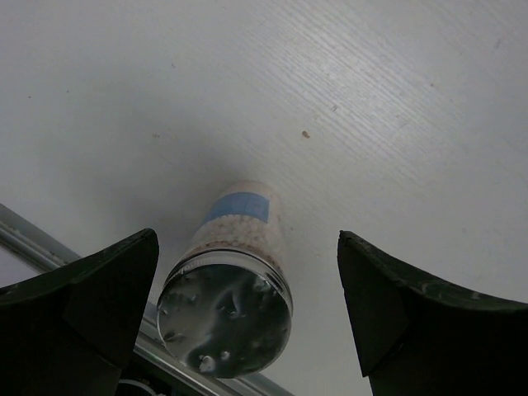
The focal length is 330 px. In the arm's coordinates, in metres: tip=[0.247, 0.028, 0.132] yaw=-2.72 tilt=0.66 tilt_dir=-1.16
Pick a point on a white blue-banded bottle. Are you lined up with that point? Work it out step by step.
White blue-banded bottle: at (235, 277)
Where the gripper would land, going straight down: (246, 237)
Error right in the picture ≈ -0.003 m
Error up in the picture ≈ -0.007 m
Picture right, in the arm's axes = (cos(yaw), sin(yaw)) = (cos(-2.72), sin(-2.72)) = (-0.912, -0.409)
Picture up, in the arm's axes = (-sin(yaw), cos(yaw)) = (0.409, -0.912)
Move = error right × picture right + error up × picture up = -0.003 × (-0.912, -0.409) + (-0.007) × (0.409, -0.912) = (0.000, 0.008) m
Target = tip + move = (0.247, 0.028) + (0.000, 0.008) = (0.247, 0.036) m
Length of the move = √(0.000² + 0.008²) = 0.008 m
Lined up (within 0.02 m)? 0.008 < 0.02, so yes
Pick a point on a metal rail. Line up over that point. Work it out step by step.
Metal rail: at (33, 247)
Where the gripper would land, going straight down: (246, 237)
Error right in the picture ≈ -0.199 m
Error up in the picture ≈ -0.055 m
Picture right, in the arm's axes = (cos(yaw), sin(yaw)) = (cos(-2.72), sin(-2.72)) = (-0.912, -0.409)
Picture up, in the arm's axes = (-sin(yaw), cos(yaw)) = (0.409, -0.912)
Move = error right × picture right + error up × picture up = -0.199 × (-0.912, -0.409) + (-0.055) × (0.409, -0.912) = (0.159, 0.132) m
Target = tip + move = (0.247, 0.028) + (0.159, 0.132) = (0.406, 0.160) m
Length of the move = √(0.159² + 0.132²) = 0.207 m
Lined up before moving (within 0.02 m)? 0.207 ≥ 0.02, so no
